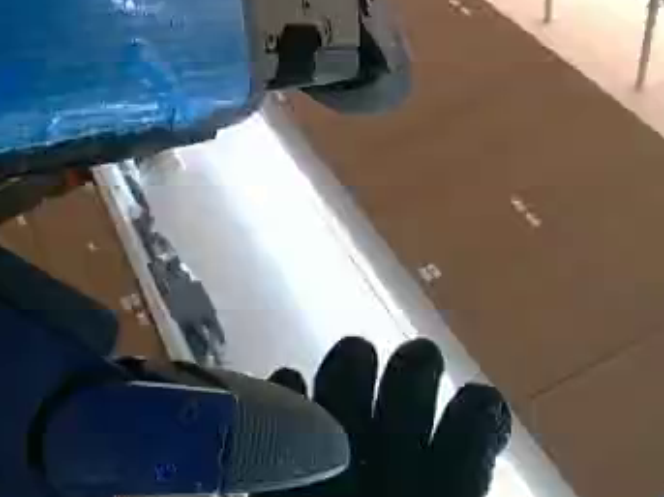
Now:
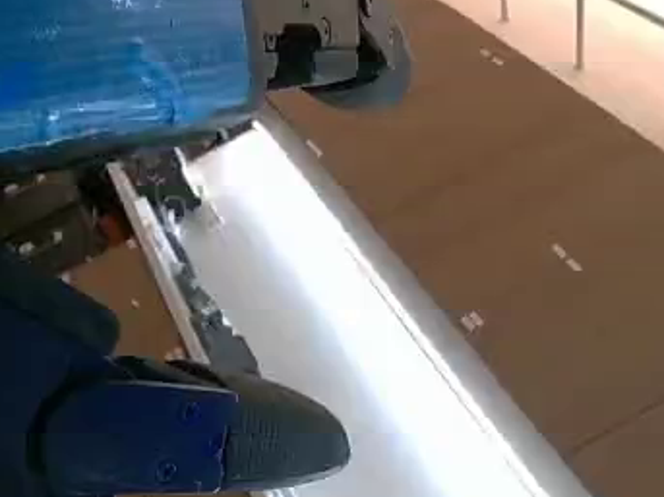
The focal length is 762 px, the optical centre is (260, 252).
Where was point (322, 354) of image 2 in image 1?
[280, 303]
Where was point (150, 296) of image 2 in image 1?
[107, 241]
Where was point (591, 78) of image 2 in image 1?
[558, 32]
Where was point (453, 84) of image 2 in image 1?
[421, 33]
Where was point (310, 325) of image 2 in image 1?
[269, 274]
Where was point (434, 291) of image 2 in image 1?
[394, 242]
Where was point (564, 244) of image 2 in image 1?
[524, 198]
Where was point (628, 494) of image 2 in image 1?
[574, 444]
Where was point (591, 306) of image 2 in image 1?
[548, 261]
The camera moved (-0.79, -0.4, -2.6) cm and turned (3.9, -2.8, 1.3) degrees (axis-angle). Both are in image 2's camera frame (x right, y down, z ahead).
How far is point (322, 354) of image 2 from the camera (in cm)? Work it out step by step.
Match in image 1: (280, 303)
Lens distortion: small
Corrected for the turn = (280, 303) rotated by (-3.9, 2.8, -1.3) degrees = (319, 355)
Parallax in x = 319 - 322 = -3 px, too small to triangulate
Depth ≈ 232.1 cm
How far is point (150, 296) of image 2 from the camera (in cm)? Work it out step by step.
Match in image 1: (107, 241)
Lens distortion: small
Corrected for the turn = (107, 241) rotated by (-3.9, 2.8, -1.3) degrees = (146, 296)
Parallax in x = 146 - 150 = -4 px, too small to triangulate
Depth ≈ 238.6 cm
